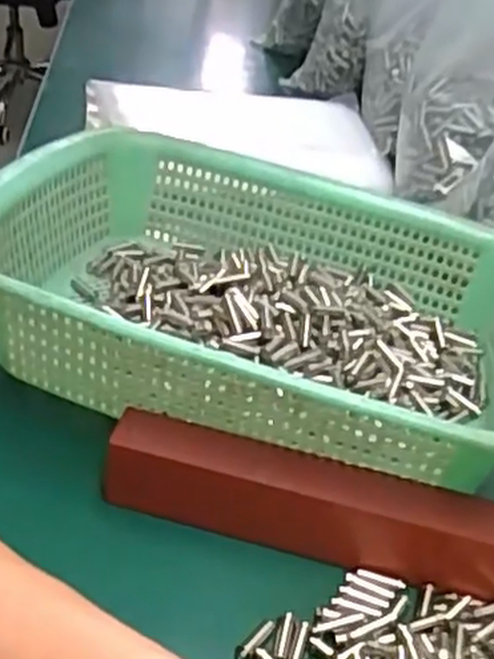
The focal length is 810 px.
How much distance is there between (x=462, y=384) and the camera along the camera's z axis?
0.453 meters

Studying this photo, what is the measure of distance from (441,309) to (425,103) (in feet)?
0.699

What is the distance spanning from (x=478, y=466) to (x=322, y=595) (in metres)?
0.090

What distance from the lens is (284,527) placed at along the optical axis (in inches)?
13.69

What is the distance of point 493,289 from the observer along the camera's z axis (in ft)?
1.624

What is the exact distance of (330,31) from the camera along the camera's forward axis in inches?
32.99

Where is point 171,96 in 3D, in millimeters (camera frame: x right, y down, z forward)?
(-66, -202, 718)

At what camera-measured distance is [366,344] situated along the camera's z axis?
427 millimetres

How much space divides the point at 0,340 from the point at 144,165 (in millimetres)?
184

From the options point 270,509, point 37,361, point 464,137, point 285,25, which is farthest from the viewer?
point 285,25

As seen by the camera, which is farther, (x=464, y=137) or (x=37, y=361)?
(x=464, y=137)

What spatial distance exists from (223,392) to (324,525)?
0.072 metres

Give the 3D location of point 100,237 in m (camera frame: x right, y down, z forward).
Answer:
(-0.094, -0.058, 0.521)

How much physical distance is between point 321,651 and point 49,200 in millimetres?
288

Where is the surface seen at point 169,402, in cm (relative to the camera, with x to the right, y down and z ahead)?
(-3.5, 3.3, 36.6)

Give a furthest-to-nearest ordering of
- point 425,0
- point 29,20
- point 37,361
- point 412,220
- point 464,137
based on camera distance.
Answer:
point 29,20 → point 425,0 → point 464,137 → point 412,220 → point 37,361

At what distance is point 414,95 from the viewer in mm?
653

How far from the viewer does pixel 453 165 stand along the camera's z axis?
0.628 metres

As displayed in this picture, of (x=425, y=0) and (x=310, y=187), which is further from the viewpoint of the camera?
(x=425, y=0)

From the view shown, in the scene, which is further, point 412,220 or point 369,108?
point 369,108

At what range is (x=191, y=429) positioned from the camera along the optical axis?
358mm

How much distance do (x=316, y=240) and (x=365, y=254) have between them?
0.107ft

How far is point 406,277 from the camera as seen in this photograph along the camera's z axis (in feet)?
1.689
